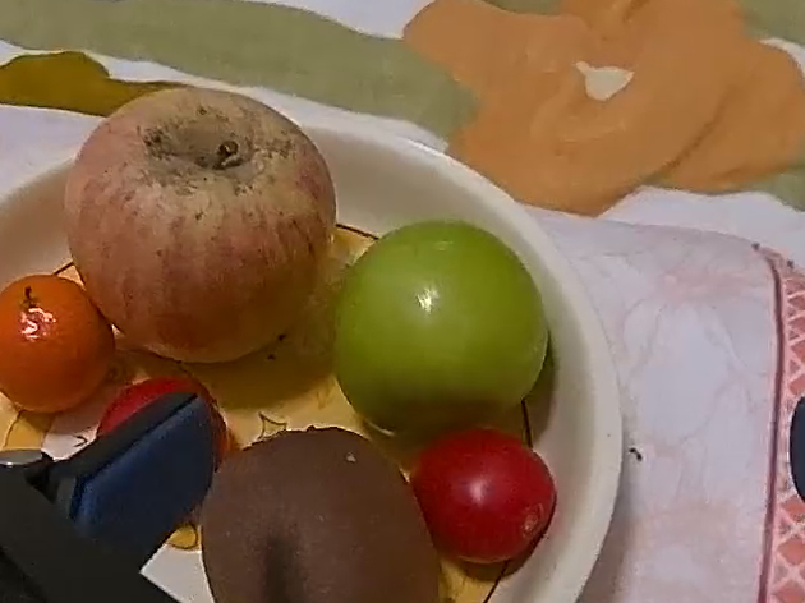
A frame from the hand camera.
Is the green apple seen at (441, 344) narrow enough to fit between the fingers when they open to 10 centimetres? Answer yes or no. yes
The green apple seen at (441, 344) is fixed in place; which horizontal direction should the large reddish apple seen at (199, 205) be shifted to reach it? right
On screen, relative to the large reddish apple seen at (199, 205), is the green apple seen at (441, 344) up or down? down
